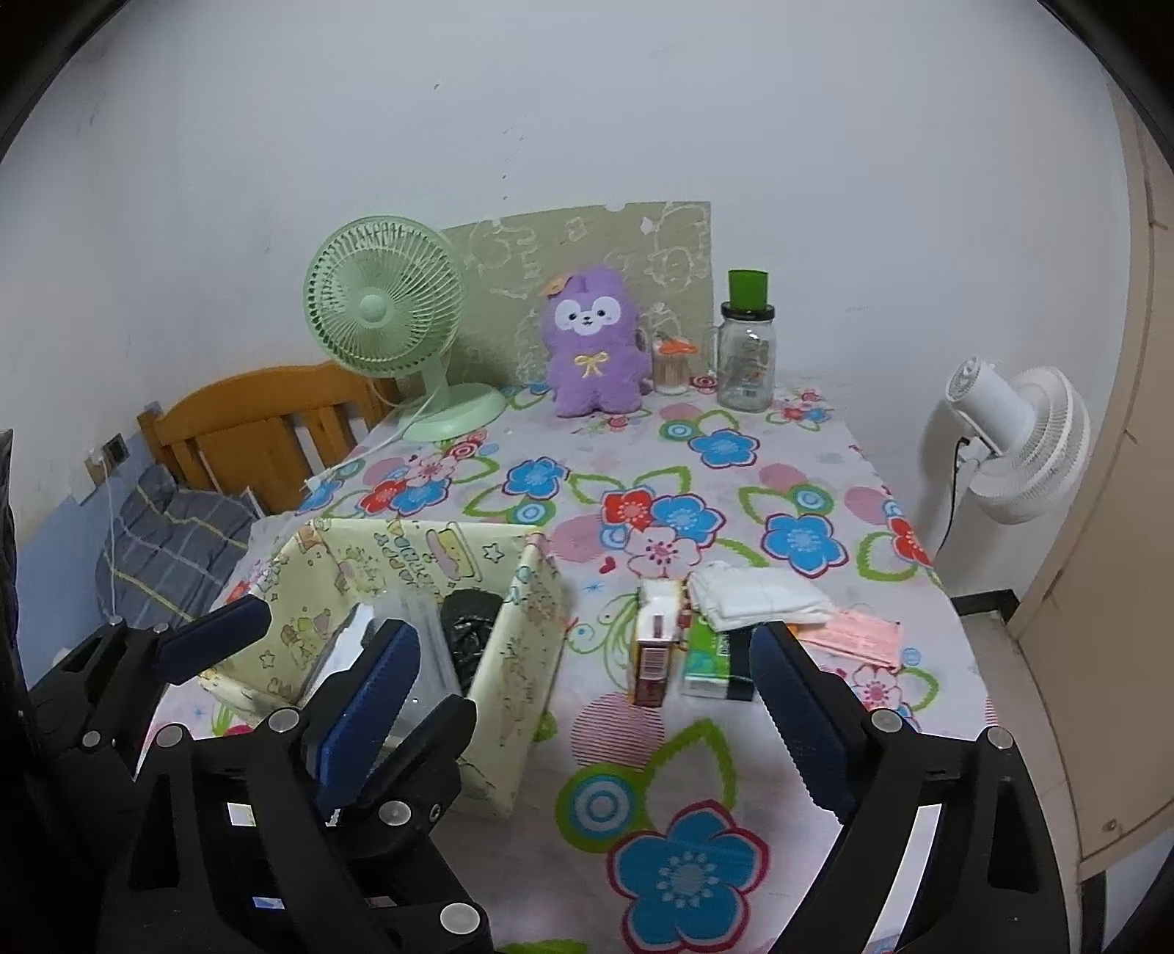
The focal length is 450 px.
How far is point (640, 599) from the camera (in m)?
0.248
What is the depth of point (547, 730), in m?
0.259
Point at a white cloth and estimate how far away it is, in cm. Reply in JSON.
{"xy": [731, 597], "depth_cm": 26.8}
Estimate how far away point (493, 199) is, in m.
0.563
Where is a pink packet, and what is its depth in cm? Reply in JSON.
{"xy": [853, 634], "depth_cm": 27.0}
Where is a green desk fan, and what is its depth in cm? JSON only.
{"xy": [385, 289], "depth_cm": 44.5}
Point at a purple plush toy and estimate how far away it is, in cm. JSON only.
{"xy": [596, 365], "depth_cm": 57.5}
